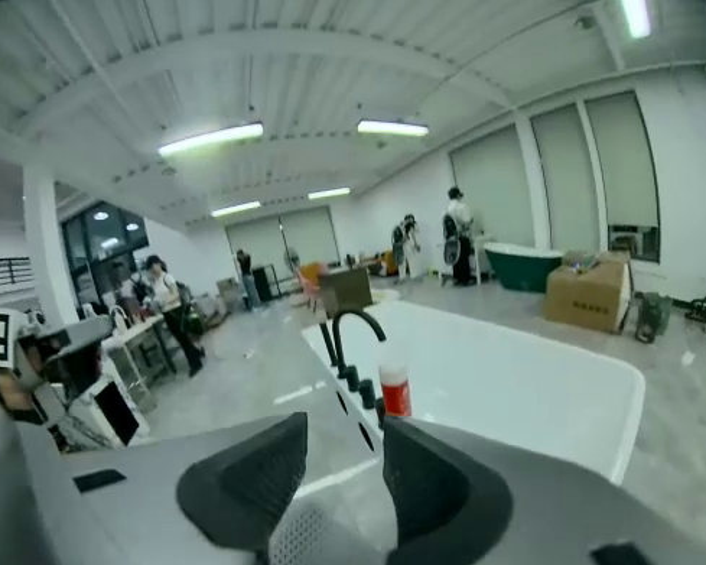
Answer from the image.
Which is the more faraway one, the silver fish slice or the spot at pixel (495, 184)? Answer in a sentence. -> I can't spot any silver fish slice.
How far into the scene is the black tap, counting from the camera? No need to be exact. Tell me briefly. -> 0.7 meters from the camera.
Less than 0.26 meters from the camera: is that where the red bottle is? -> no
